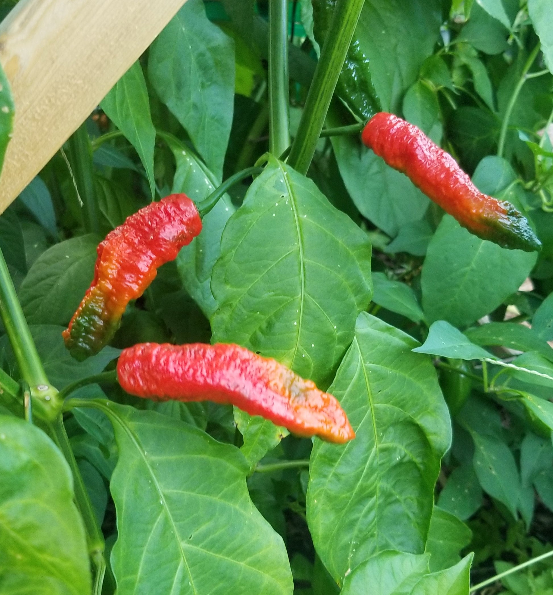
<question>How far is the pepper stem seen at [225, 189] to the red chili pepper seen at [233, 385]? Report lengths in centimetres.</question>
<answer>9.0 cm</answer>
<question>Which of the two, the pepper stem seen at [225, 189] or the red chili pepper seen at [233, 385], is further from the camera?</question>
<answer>the pepper stem</answer>
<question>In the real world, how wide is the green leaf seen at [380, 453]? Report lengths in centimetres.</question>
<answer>4.9 cm</answer>
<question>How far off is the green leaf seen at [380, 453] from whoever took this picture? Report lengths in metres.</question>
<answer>0.316 m</answer>
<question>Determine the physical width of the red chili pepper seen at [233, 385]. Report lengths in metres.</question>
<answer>0.017 m</answer>
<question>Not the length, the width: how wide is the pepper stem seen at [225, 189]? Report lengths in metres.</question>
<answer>0.003 m</answer>
